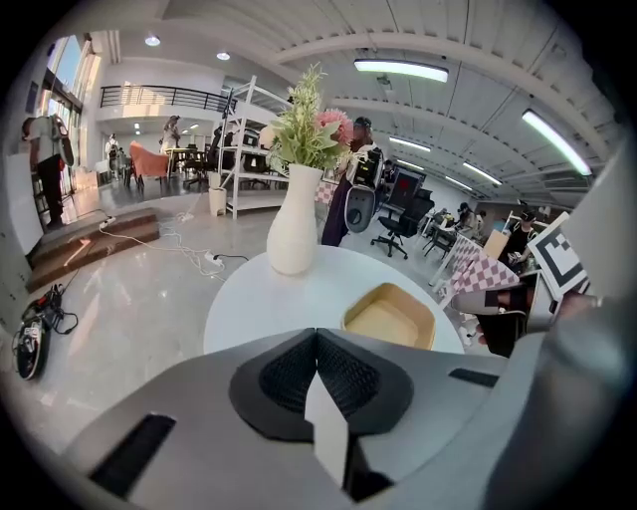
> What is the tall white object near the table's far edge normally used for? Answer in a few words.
Holding flowers
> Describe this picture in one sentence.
A gripper is held over a round white table with a vase of flowers and a shallow tan tray, in a large bright room with people, chairs and shelves in the background.
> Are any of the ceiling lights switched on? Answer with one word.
Yes
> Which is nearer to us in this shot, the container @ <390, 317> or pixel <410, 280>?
That would be the container @ <390, 317>.
